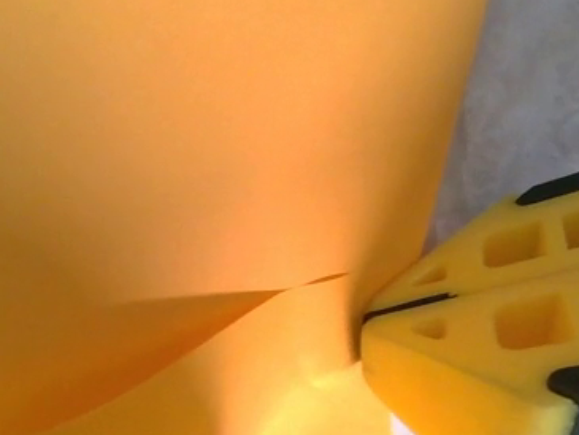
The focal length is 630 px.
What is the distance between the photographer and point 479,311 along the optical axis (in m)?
0.099

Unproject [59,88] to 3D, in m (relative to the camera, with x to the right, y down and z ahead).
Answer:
(-0.024, -0.014, 0.065)

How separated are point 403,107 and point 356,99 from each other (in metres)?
0.012

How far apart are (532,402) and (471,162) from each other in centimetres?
5.6

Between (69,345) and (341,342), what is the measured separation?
5.2 cm

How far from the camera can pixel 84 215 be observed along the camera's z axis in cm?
7.1

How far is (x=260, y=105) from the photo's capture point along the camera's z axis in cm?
8.5

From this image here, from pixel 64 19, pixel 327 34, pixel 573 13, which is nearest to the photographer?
pixel 64 19

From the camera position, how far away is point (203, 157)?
0.081m

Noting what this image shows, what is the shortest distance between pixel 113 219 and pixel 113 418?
2.7 centimetres

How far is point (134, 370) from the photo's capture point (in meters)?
0.082

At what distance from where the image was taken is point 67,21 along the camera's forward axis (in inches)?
2.53

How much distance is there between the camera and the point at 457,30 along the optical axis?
0.109 m

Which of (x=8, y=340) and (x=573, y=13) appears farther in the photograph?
(x=573, y=13)

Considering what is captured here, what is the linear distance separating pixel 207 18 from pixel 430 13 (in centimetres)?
4.3

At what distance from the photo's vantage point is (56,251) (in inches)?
2.75

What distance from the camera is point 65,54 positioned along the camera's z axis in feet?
0.214

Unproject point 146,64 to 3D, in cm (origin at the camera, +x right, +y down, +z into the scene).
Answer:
(-1.6, -1.7, 7.2)

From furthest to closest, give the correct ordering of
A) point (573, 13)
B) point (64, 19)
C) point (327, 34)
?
point (573, 13)
point (327, 34)
point (64, 19)

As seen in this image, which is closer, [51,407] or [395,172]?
[51,407]

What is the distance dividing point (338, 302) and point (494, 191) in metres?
0.049

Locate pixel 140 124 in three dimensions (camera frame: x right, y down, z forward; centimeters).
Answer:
(-1.8, -1.1, 7.3)

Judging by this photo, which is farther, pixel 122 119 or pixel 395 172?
pixel 395 172
